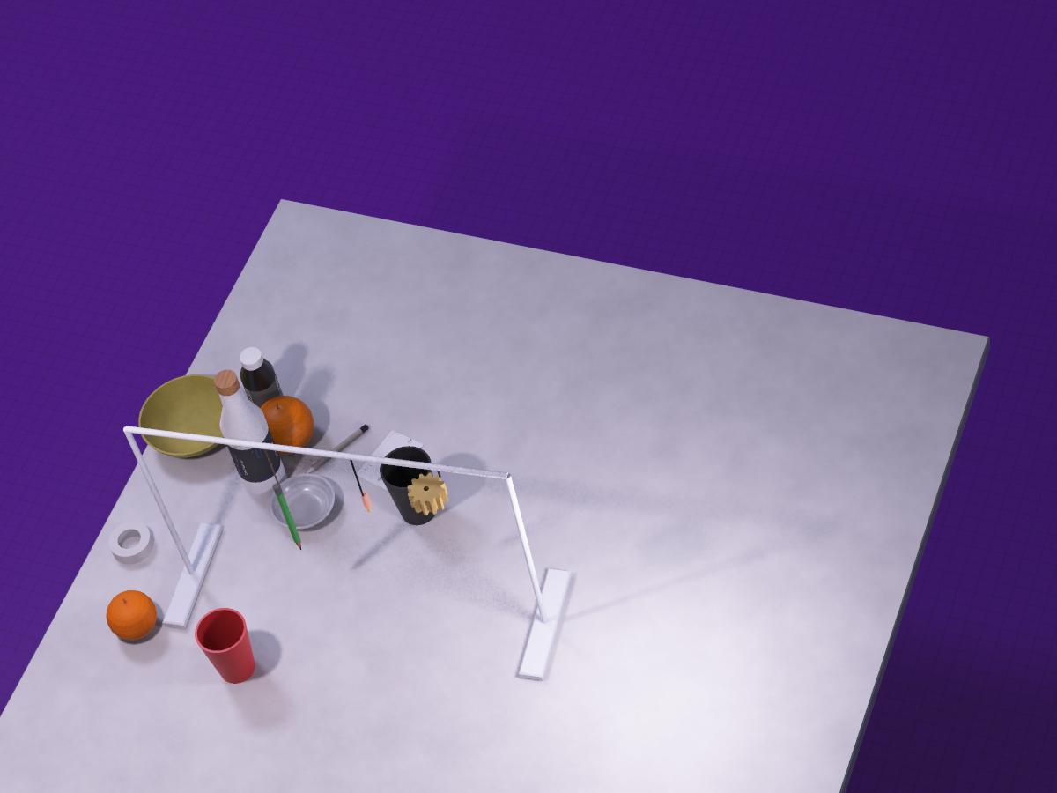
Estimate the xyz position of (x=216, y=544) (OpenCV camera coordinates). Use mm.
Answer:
(-418, 199, 3341)

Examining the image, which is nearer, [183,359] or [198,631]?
[198,631]

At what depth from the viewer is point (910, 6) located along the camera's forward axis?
481.8 centimetres

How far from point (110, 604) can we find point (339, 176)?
1.677 meters

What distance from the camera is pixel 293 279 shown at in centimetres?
360.9

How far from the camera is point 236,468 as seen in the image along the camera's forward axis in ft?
10.983

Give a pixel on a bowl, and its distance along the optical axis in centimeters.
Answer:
[183,414], 348.2 centimeters

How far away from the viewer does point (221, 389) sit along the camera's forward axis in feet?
10.525

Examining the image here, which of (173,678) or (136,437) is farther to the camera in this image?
(136,437)

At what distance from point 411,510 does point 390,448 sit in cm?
14.7

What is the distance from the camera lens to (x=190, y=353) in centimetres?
454.9

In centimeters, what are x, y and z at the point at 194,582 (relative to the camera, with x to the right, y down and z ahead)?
(-44.2, 24.6, 329.8)

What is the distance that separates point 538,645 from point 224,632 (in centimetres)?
40.5

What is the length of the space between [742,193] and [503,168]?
1.517 ft

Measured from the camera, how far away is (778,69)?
4768 millimetres

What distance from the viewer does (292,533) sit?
314.4 cm

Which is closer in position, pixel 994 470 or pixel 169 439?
pixel 169 439

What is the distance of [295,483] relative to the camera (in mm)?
3369
